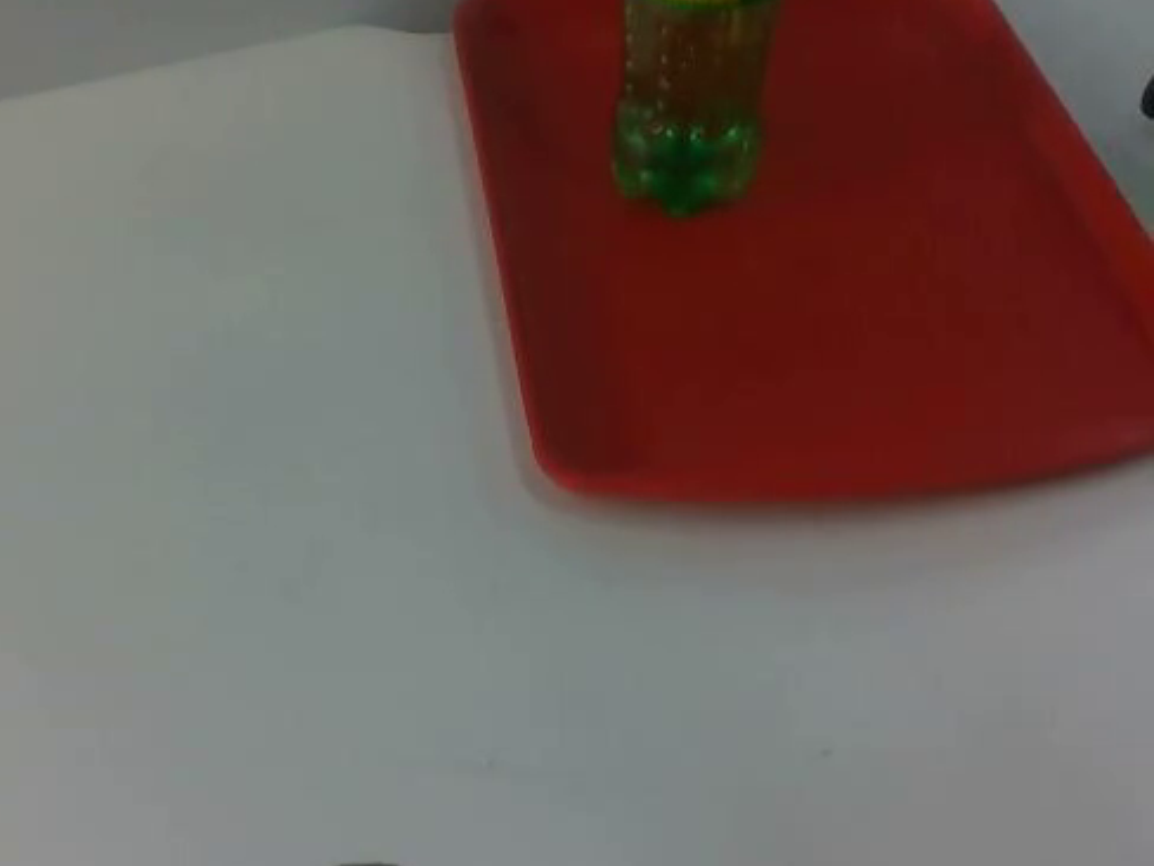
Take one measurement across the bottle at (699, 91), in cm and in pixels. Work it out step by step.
Actual size ≈ 5.5 cm
Opposite edges: (622, 86), (759, 95)
Size in pixels = √((759 − 622)² + (95 − 86)²) = 137 px
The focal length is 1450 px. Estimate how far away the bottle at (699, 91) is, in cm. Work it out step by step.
Distance from the camera = focal length × actual size / size in pixels = 1450 × 5.5 / 137 = 58.2 cm
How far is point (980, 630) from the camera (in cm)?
48.0
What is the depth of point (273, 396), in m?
0.572
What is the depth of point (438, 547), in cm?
51.7
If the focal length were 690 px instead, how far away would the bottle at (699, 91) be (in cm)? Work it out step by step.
Distance from the camera = focal length × actual size / size in pixels = 690 × 5.5 / 137 = 27.7 cm
